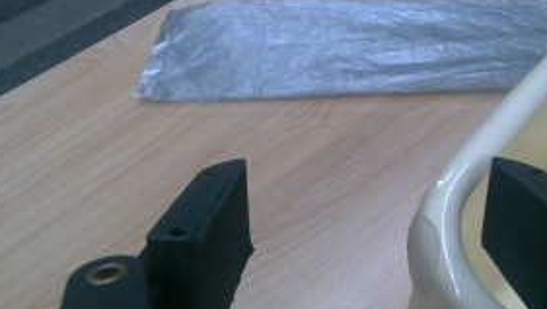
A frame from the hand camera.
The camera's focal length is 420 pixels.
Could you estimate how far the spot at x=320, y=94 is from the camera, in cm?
31.7 cm.
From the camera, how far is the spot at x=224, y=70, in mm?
342 mm.
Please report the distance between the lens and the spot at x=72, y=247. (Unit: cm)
27.8 cm.
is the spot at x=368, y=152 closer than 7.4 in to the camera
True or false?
False.
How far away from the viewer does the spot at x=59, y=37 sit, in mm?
1334 mm.
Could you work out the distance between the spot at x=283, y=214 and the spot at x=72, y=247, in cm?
13.2 cm.
